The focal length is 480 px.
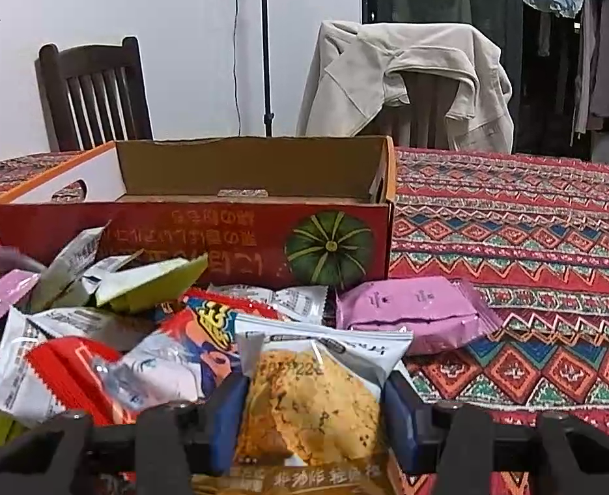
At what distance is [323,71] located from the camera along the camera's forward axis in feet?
4.092

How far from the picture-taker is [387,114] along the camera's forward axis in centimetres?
127.2

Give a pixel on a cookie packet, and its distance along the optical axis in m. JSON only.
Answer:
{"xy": [314, 398], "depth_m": 0.118}

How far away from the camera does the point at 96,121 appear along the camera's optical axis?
1115 millimetres

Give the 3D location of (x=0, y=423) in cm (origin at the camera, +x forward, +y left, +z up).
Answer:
(18.6, 14.5, -8.1)

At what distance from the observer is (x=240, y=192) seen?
1.810 feet

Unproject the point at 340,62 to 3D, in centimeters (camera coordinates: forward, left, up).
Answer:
(123.1, -9.4, 49.6)

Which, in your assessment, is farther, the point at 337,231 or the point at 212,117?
the point at 212,117

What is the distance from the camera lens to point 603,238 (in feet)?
1.393

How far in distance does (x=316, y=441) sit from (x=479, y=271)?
0.955 feet

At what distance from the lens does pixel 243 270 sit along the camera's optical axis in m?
0.334

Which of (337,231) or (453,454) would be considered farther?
(337,231)

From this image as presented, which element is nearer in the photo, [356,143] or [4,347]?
[4,347]

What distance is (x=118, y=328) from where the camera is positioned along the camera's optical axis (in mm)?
220

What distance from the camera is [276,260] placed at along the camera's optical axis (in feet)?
1.074

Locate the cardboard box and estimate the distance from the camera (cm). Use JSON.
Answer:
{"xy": [197, 229], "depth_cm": 32.5}

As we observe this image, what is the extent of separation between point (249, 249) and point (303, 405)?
215mm

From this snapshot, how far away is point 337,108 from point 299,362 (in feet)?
3.902

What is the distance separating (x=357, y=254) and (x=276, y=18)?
1783 mm
